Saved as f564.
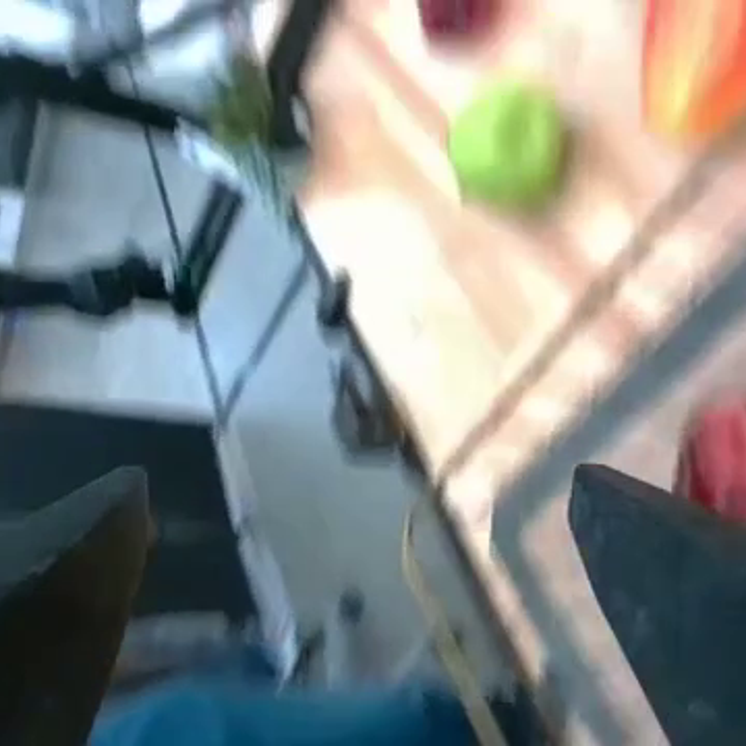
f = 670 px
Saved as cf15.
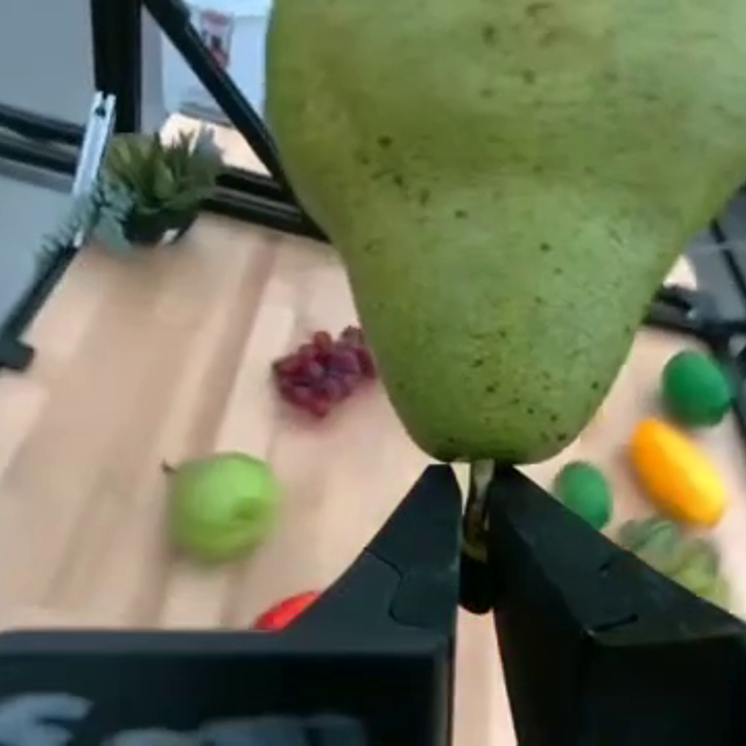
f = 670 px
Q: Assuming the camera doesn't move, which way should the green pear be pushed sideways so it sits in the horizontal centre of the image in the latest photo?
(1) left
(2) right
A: (2)
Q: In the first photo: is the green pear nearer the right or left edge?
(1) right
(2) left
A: (1)
